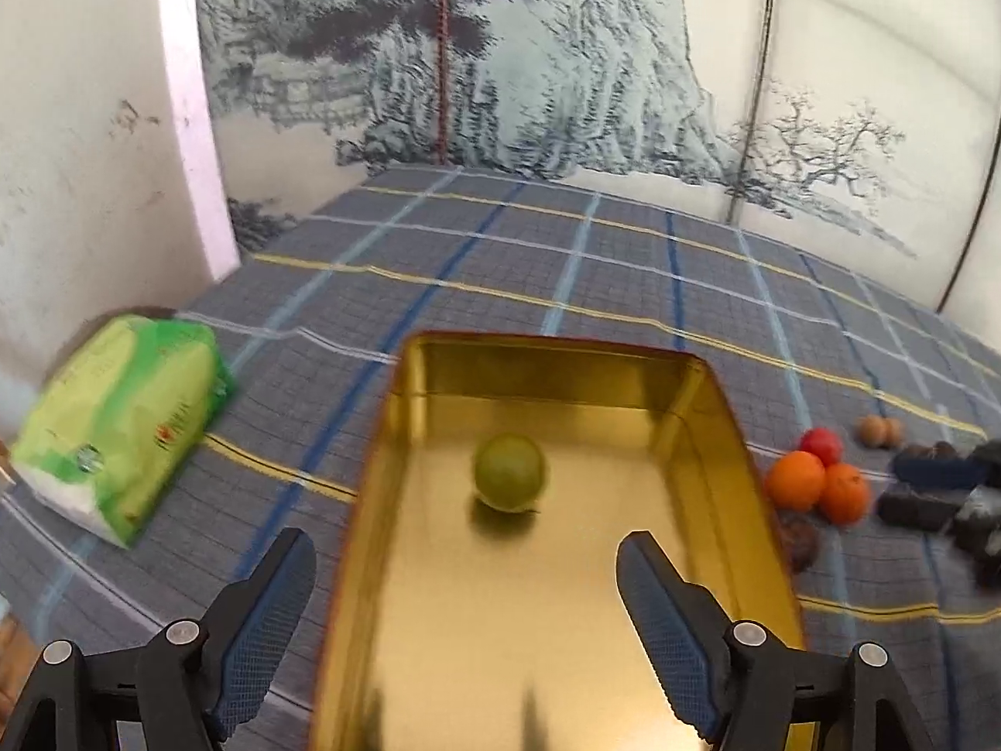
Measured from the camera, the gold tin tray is 0.170 meters away.
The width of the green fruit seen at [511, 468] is 0.035 meters.
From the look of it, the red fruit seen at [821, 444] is 0.240 meters from the camera.
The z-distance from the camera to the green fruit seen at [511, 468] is 0.218 meters.
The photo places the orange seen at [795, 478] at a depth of 0.217 meters.
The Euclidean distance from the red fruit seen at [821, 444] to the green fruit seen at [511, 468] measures 0.206 meters.
